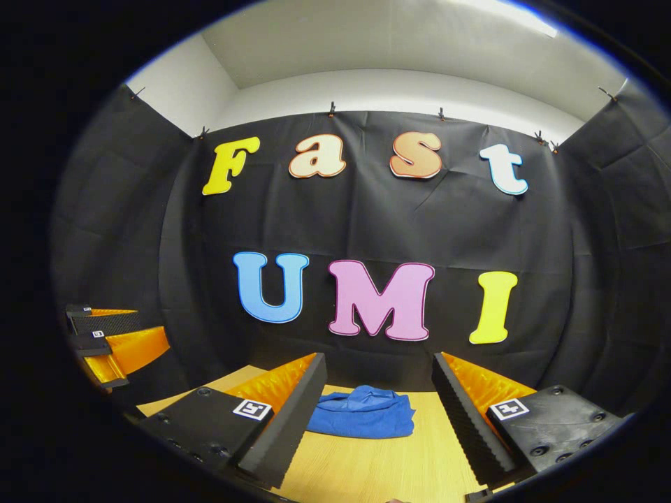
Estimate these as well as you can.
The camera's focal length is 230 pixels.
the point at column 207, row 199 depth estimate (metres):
0.95
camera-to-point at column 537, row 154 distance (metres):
0.60
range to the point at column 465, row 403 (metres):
0.07
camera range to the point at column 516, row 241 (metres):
0.62
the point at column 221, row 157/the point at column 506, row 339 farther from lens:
point at column 221, row 157
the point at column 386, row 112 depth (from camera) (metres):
0.80
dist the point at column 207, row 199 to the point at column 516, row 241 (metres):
1.36
